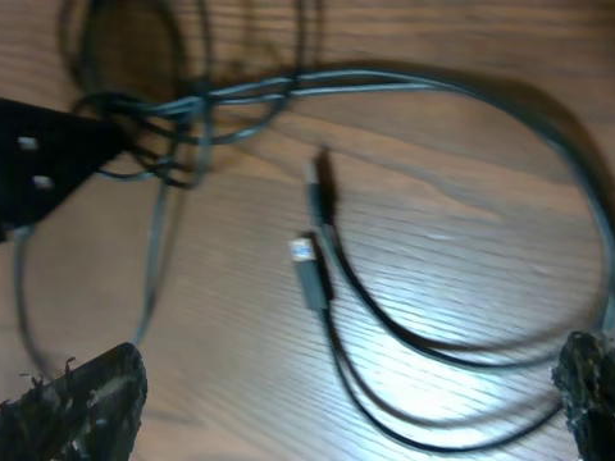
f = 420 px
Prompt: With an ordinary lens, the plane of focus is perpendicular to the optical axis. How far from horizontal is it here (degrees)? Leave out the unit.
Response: 32

